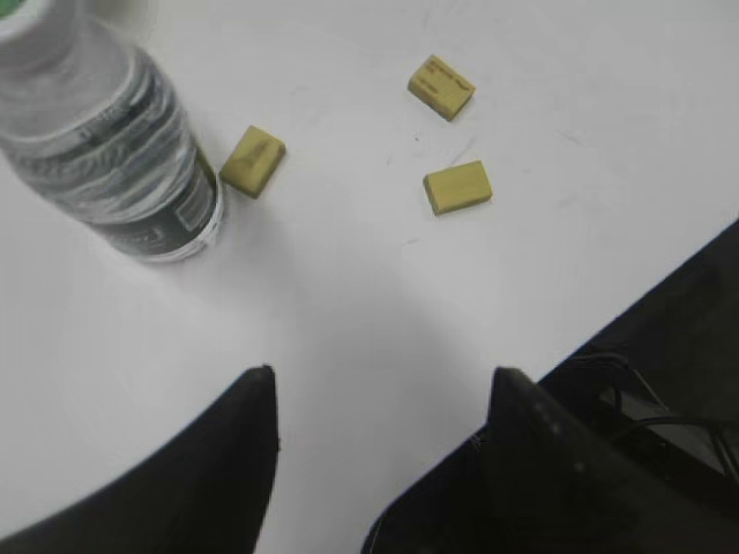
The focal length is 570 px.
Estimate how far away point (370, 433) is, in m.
0.275
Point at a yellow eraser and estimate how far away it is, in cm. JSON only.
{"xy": [437, 85], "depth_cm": 30.5}
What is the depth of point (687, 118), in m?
0.328
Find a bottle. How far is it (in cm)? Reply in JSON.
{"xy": [96, 135], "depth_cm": 16.4}
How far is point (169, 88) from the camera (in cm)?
19.2
